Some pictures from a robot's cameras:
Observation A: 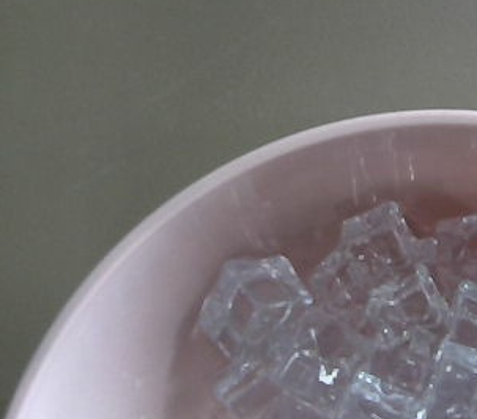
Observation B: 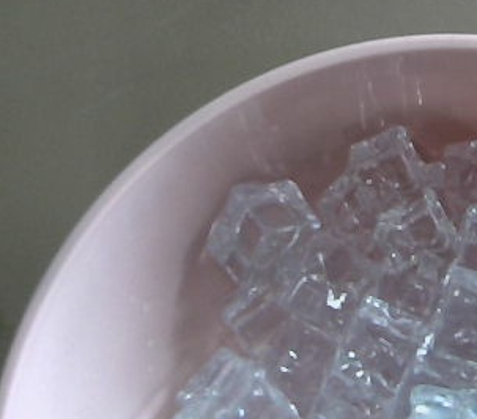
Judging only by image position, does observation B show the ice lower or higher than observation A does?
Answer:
Higher.
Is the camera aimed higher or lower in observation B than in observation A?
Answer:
Lower.
